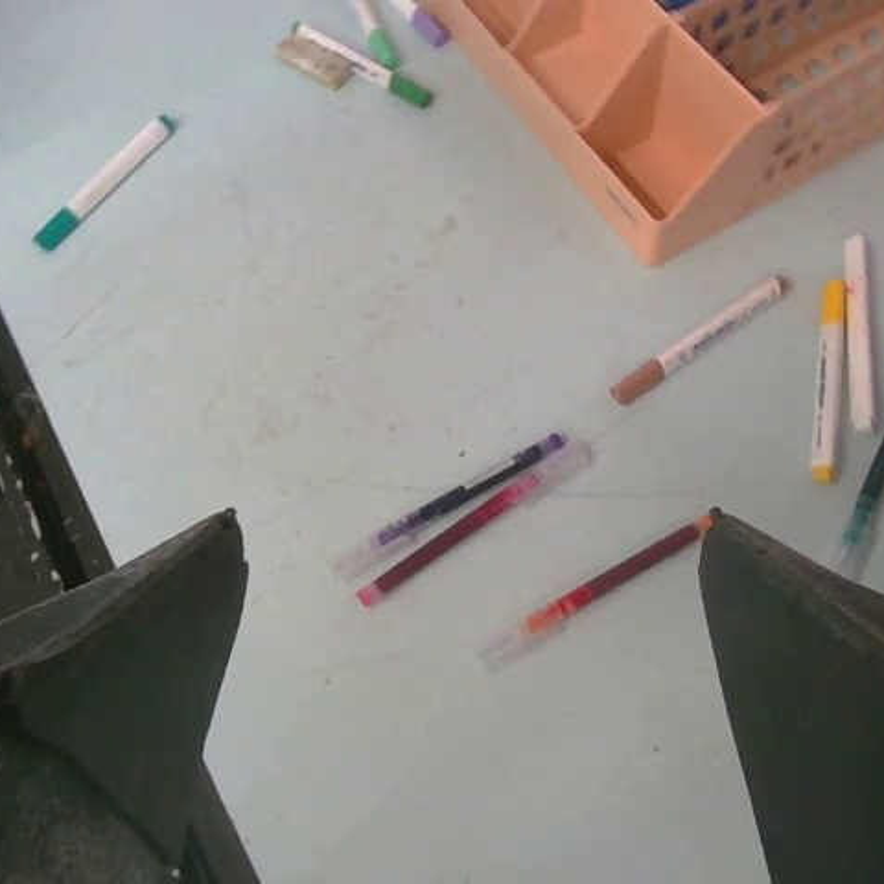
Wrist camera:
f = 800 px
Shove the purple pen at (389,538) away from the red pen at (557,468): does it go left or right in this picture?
left
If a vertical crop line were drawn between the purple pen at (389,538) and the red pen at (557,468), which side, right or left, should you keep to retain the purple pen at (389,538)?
left
